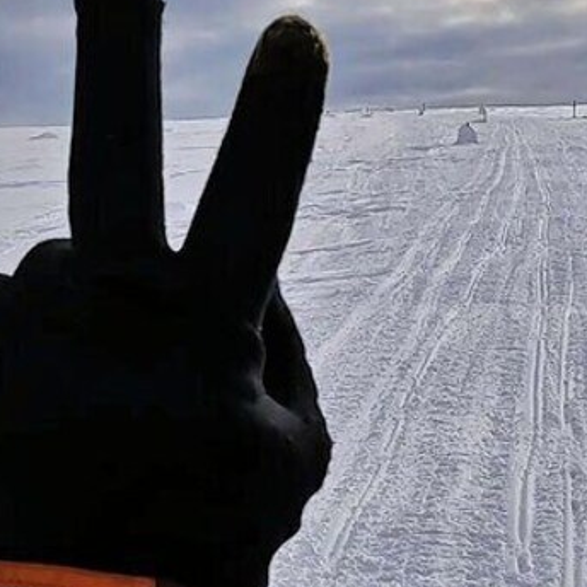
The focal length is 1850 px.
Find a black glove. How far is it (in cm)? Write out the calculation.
Location: (137, 337)
Opposite edges: (86, 567), (162, 4)
Apparent size = sqrt((162 - 86)^2 + (567 - 4)^2) = 568 px
True size ≈ 17.9 cm
Depth = focal length * true size / apparent size = 1850 * 17.9 / 568 = 58.3 cm
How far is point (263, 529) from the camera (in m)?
0.594
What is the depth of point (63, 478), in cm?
57.5
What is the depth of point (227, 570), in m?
0.596
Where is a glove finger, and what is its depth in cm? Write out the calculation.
Location: (261, 168)
Opposite edges: (224, 304), (302, 21)
Apparent size = sqrt((302 - 224)^2 + (304 - 21)^2) = 294 px
True size ≈ 9.4 cm
Depth = focal length * true size / apparent size = 1850 * 9.4 / 294 = 59.1 cm
